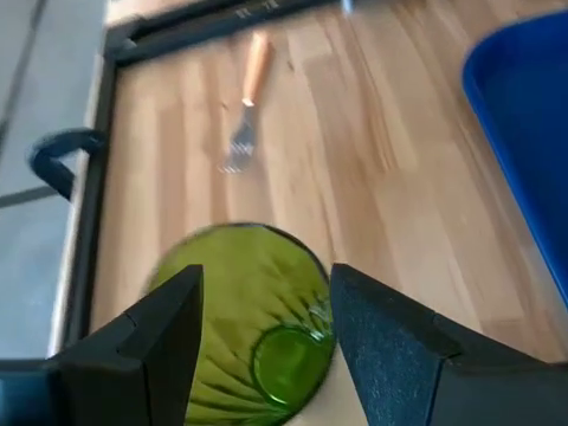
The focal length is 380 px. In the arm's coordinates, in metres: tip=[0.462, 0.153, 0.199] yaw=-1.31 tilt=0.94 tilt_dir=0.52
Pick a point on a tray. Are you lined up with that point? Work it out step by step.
Tray: at (537, 71)
Spot straight below the gripper: (346, 382)
Offset right in the picture ≈ 0.210 m
Offset up in the picture ≈ 0.253 m
Picture right, in the arm's axes = (cos(yaw), sin(yaw)) = (cos(-1.31), sin(-1.31)) = (0.258, -0.966)
Picture up, in the arm's axes = (-sin(yaw), cos(yaw)) = (0.966, 0.258)
Move = offset right × picture right + offset up × picture up = 0.210 × (0.258, -0.966) + 0.253 × (0.966, 0.258) = (0.299, -0.138) m
Target = tip + move = (0.462, 0.153) + (0.299, -0.138) = (0.761, 0.015) m
Distance to move = √(0.299² + (-0.138)²) = 0.329 m
Lined up (within 0.02 m)? 0.329 ≥ 0.02, so no
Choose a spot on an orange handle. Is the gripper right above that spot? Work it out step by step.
Orange handle: at (259, 46)
Spot straight below the gripper: (346, 382)
Offset right in the picture ≈ -0.046 m
Offset up in the picture ≈ 0.382 m
Picture right, in the arm's axes = (cos(yaw), sin(yaw)) = (cos(-1.31), sin(-1.31)) = (0.258, -0.966)
Picture up, in the arm's axes = (-sin(yaw), cos(yaw)) = (0.966, 0.258)
Move = offset right × picture right + offset up × picture up = -0.046 × (0.258, -0.966) + 0.382 × (0.966, 0.258) = (0.357, 0.143) m
Target = tip + move = (0.462, 0.153) + (0.357, 0.143) = (0.819, 0.296) m
Distance to move = √(0.357² + 0.143²) = 0.385 m
Lined up (within 0.02 m)? 0.385 ≥ 0.02, so no
